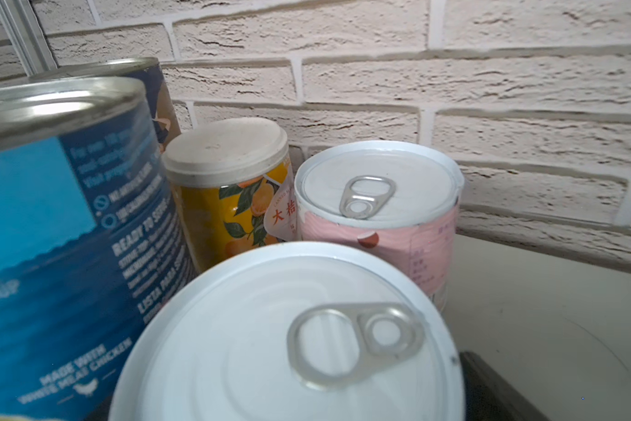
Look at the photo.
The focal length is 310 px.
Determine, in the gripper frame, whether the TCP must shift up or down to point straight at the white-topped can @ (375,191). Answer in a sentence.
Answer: In the tool frame, pointing straight at the white-topped can @ (375,191) requires the gripper to move up.
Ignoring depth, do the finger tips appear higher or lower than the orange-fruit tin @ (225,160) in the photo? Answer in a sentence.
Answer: The finger tips are lower in the photo.
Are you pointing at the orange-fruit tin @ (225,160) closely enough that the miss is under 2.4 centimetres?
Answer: no
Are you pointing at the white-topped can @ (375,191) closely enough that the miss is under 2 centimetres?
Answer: no
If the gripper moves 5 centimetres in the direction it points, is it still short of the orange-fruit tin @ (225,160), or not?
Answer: yes
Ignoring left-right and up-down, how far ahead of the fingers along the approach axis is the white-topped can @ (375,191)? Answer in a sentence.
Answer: The approach-axis offset between the TCP and the white-topped can @ (375,191) is 6.0 centimetres.
